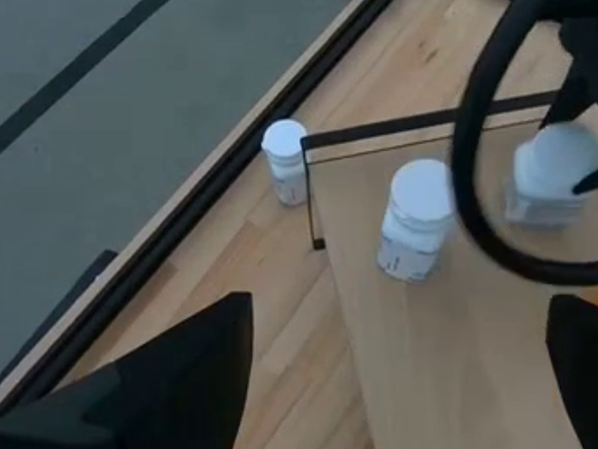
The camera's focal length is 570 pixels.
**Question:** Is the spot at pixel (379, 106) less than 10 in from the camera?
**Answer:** no

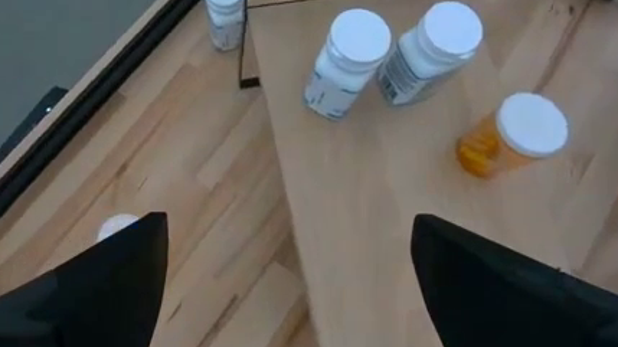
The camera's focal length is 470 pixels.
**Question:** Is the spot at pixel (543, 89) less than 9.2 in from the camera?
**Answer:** no

